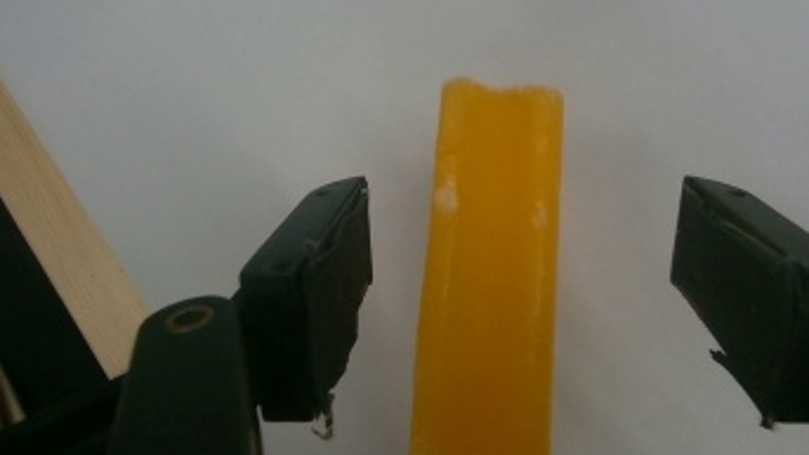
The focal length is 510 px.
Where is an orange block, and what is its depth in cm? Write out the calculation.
Position in the image: (491, 279)
Edges: (425, 272), (555, 277)
Size in pixels = sqrt((555 - 425)^2 + (277 - 272)^2) = 130 px
Actual size ≈ 2.8 cm
Depth = focal length * actual size / size in pixels = 510 * 2.8 / 130 = 11.0 cm
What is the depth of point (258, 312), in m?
0.067
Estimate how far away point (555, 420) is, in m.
0.164
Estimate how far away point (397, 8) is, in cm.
19.6
